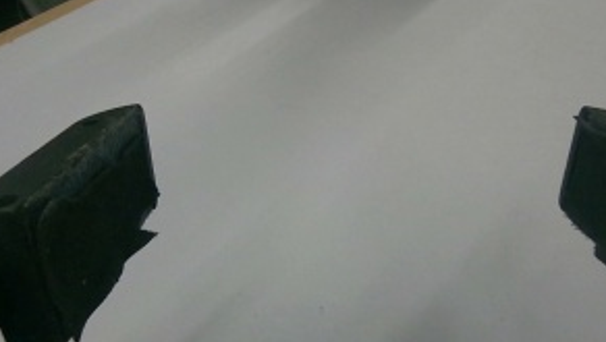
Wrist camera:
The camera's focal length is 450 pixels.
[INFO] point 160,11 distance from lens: 0.350 m
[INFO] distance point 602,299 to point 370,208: 0.078 m
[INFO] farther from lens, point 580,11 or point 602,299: point 580,11
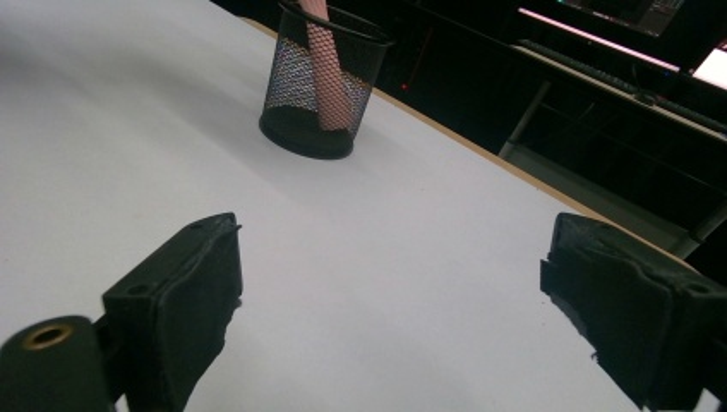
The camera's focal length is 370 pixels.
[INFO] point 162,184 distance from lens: 0.210 m
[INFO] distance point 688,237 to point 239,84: 1.691 m
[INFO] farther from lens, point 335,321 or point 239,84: point 239,84
